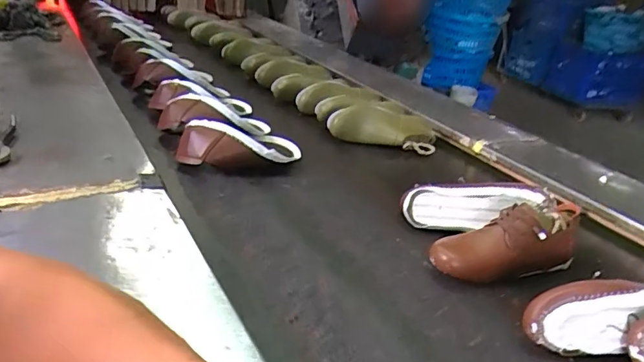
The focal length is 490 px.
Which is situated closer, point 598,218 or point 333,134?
point 598,218

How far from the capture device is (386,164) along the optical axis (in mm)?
989

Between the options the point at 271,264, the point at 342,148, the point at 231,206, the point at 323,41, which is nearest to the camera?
the point at 271,264

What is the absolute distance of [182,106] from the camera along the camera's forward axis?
3.028 feet

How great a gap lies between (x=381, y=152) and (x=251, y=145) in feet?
0.991

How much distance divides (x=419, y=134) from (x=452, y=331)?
553 millimetres

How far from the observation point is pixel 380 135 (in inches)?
40.30

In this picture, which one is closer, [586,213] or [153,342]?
[153,342]

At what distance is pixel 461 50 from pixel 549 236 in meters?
1.679

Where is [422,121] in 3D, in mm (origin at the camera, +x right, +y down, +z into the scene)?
(212, -126, 1042)

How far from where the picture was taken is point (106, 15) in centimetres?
182.6

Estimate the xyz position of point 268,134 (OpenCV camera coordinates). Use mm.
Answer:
(-107, -94, 993)

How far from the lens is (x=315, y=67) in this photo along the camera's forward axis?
52.94 inches

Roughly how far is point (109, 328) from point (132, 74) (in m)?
1.045

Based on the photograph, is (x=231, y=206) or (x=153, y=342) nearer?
(x=153, y=342)

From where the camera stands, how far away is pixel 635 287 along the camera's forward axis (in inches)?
21.34

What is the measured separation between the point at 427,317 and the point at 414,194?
21.0cm

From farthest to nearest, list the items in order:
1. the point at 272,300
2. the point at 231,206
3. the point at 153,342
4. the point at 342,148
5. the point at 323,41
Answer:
the point at 323,41 > the point at 342,148 > the point at 231,206 > the point at 272,300 > the point at 153,342

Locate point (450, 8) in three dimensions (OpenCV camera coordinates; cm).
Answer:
(49.7, -66.7, 190.5)

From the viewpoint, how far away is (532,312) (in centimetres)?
54.1

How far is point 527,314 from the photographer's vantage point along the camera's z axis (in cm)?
54.4

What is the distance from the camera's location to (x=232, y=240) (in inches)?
26.84

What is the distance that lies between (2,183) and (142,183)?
0.574 feet
